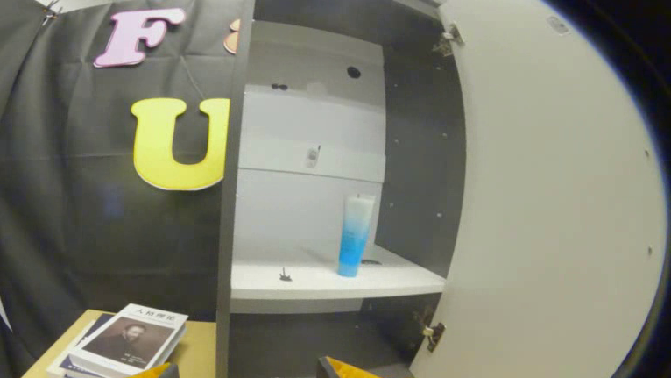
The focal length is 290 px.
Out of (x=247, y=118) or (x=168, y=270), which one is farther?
(x=168, y=270)

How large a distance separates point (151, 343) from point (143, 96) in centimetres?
76.1

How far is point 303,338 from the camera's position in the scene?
47.9 cm

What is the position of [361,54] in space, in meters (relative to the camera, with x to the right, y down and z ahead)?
(0.098, -0.406, 0.674)

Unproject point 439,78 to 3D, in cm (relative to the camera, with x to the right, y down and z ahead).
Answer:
(22.3, -25.2, 49.5)

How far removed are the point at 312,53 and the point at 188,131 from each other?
0.418 metres

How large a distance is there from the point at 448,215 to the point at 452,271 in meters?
0.109

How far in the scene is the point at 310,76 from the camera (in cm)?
62.0

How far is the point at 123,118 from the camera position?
0.618 meters

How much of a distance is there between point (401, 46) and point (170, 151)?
0.688 meters

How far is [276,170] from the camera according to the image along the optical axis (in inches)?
22.90

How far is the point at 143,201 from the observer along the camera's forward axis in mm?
619

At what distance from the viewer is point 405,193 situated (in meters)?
0.595

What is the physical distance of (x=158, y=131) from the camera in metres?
0.649

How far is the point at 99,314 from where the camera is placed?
1.707ft

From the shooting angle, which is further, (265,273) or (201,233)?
(201,233)

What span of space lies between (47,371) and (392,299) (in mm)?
747

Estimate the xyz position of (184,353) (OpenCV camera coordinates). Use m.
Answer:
(-0.337, 0.441, 0.481)

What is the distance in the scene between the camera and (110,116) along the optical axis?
600 millimetres

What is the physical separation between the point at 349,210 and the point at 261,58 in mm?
455

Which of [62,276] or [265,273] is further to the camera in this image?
[62,276]
